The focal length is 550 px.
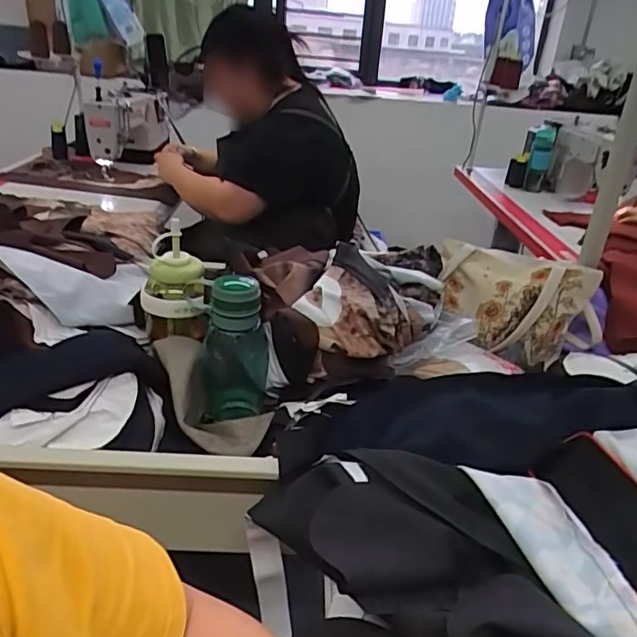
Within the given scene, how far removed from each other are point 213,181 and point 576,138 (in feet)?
4.402

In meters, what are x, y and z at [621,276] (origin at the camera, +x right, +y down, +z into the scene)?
(0.590, -0.083, 1.068)

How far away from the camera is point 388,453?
550 mm

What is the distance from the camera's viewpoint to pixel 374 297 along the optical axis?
2.421ft

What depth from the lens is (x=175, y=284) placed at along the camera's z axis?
78.7 centimetres

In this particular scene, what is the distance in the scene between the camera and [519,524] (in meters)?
0.482

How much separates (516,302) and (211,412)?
530 millimetres

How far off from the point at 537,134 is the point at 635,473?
164.3 centimetres

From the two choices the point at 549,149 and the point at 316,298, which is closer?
the point at 316,298

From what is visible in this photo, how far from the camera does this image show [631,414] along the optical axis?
0.585 meters

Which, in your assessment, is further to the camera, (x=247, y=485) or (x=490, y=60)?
(x=490, y=60)

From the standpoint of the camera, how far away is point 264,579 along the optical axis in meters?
0.626

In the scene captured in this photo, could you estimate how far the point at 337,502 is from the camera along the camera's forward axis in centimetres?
49.1

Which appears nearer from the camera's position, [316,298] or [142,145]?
[316,298]

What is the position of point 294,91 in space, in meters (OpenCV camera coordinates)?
(-0.058, -0.557, 1.343)

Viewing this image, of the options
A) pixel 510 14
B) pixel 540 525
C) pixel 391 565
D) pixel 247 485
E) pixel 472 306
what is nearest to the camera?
pixel 391 565

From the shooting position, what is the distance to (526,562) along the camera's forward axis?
461 mm

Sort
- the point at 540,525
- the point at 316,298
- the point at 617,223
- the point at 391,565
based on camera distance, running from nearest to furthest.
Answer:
the point at 391,565 → the point at 540,525 → the point at 316,298 → the point at 617,223

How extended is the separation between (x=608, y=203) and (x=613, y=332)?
0.872 ft

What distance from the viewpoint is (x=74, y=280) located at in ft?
2.783

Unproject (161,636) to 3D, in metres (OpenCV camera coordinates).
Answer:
(-0.091, 0.185, 0.319)

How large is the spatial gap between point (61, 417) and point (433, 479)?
43.2 cm

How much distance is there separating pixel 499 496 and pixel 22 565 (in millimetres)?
396
